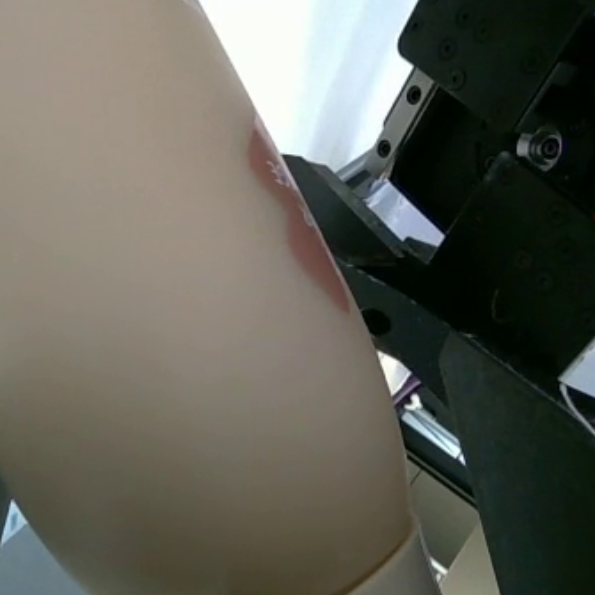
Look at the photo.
**what's the side-to-side gap from the fingers to the beige pump bottle at (150,324)**
left 11 mm

